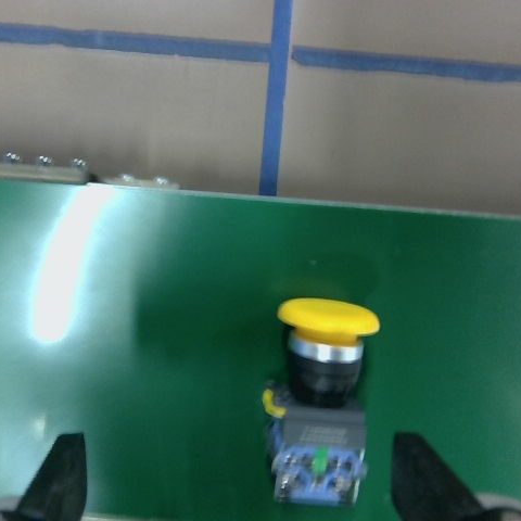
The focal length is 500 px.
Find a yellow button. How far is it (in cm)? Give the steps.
Pixel: (335, 322)
Edge pixels: (277, 314), (378, 329)
Size in the image = √((378 − 277)² + (329 − 314)²) = 102 px
Actual size ≈ 4.5 cm
Depth = focal length × actual size ÷ size in the image = 500 × 4.5 ÷ 102 = 22.1 cm
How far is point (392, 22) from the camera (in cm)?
29.3
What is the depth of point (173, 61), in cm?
29.8
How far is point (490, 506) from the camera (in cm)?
24.6
